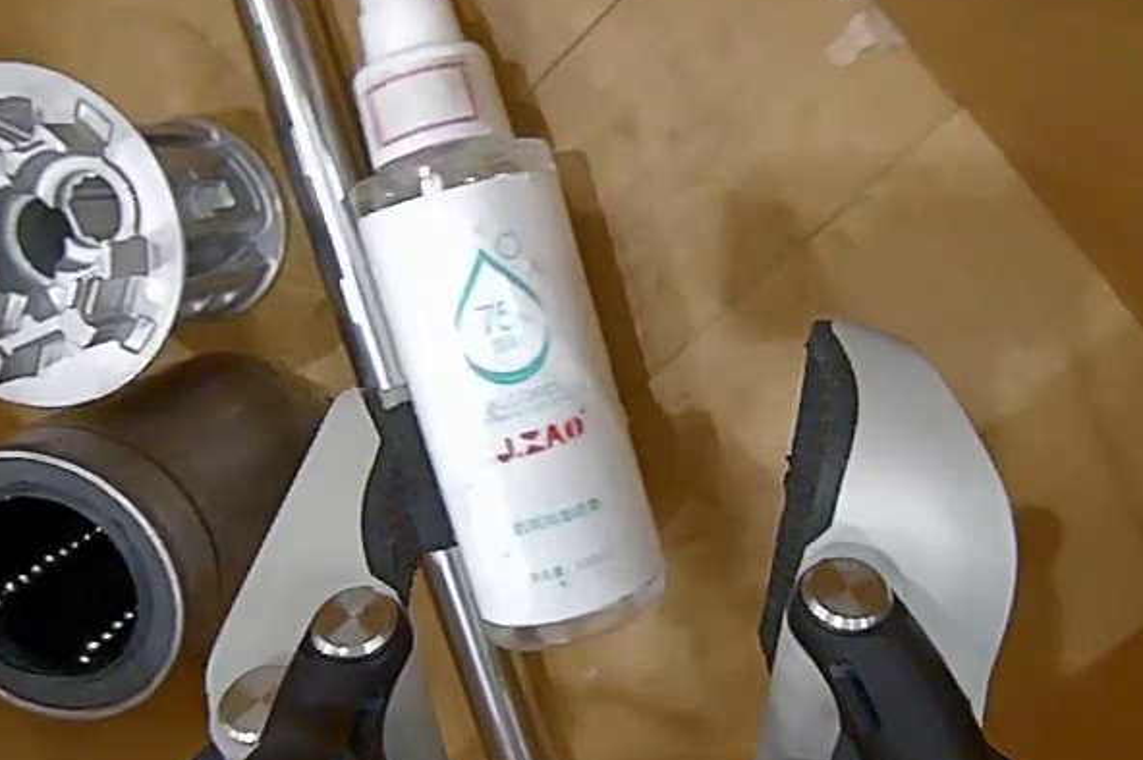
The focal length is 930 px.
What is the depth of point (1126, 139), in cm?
12.6
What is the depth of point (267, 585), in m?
0.10
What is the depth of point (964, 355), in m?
0.20
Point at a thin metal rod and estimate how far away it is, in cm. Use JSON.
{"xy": [284, 24], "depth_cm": 18.9}
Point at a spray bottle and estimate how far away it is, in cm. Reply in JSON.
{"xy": [464, 222], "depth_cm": 16.4}
